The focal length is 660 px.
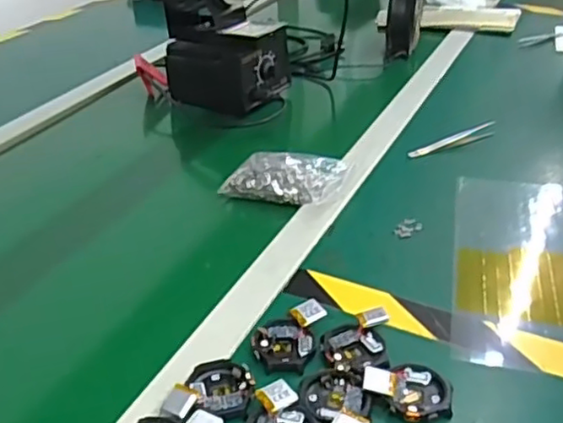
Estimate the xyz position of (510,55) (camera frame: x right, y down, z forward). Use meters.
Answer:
(0.398, -0.271, 1.155)

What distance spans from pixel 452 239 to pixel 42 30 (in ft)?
3.26

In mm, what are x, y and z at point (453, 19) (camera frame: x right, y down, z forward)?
(341, -379, 1318)

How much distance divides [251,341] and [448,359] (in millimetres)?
152

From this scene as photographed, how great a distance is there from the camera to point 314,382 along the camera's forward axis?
0.47 meters

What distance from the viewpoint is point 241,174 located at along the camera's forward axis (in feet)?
2.36

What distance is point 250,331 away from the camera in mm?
521

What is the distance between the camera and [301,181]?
2.337ft

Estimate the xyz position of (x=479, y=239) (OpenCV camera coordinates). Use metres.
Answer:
(0.194, 0.027, 0.641)

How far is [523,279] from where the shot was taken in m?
0.59

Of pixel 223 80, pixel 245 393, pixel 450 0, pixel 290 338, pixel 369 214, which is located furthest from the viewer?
pixel 450 0

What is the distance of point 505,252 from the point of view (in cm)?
62.0

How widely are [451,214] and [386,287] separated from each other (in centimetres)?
15.0

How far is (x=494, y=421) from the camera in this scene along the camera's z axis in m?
0.45

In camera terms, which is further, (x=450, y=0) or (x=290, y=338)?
(x=450, y=0)

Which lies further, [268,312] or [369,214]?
[369,214]

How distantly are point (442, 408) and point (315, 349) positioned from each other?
0.344 ft

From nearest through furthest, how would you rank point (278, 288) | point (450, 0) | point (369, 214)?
point (278, 288)
point (369, 214)
point (450, 0)

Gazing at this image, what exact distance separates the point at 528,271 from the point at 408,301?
124mm

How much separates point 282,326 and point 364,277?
0.358ft

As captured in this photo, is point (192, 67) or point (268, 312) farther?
point (192, 67)

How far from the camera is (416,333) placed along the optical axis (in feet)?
1.74

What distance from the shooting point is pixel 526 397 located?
472mm
